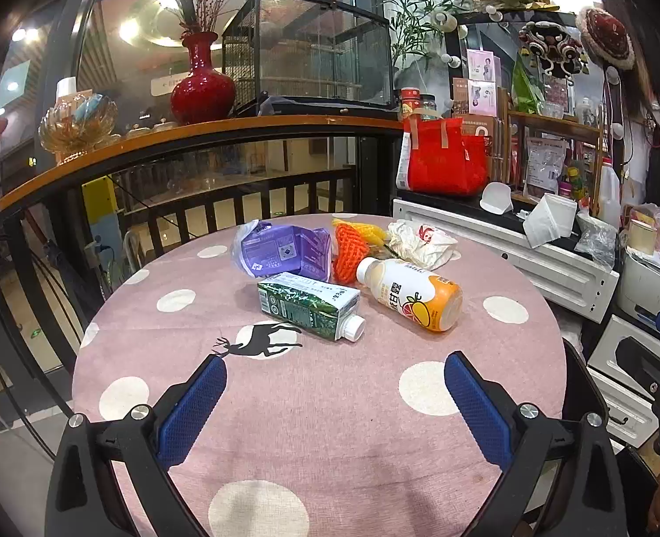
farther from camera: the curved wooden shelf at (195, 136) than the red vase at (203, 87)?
No
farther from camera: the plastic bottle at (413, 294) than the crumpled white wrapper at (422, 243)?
No
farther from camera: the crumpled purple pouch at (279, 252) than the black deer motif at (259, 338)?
Yes
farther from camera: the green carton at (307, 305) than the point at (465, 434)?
Yes
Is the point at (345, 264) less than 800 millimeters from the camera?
Yes
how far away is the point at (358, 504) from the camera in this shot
Around 12.6 centimeters.
